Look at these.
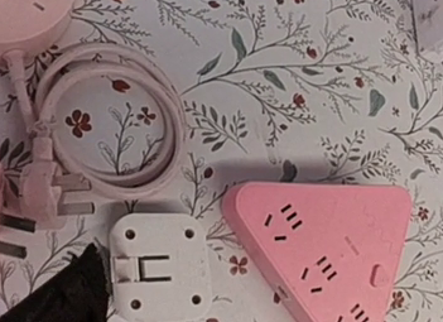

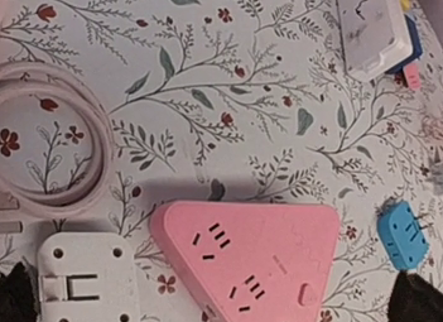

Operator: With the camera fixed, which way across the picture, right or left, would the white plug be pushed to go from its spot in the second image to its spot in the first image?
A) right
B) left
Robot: A) right
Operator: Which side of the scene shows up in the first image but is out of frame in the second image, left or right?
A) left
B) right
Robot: A) left
